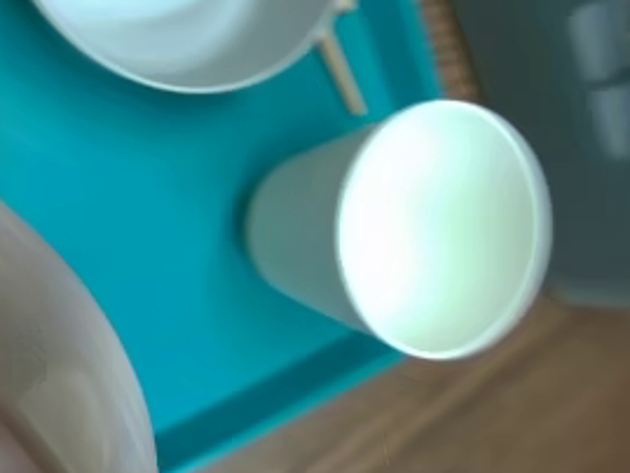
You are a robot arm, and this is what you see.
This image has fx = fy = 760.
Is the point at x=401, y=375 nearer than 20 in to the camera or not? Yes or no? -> Yes.
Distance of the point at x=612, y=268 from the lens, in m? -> About 0.347 m.
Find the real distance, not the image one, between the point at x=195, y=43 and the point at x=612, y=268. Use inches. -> About 7.8 in.
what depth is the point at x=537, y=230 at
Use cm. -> About 26.3 cm.
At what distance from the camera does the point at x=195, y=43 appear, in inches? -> About 11.2 in.
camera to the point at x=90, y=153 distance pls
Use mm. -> About 271 mm.
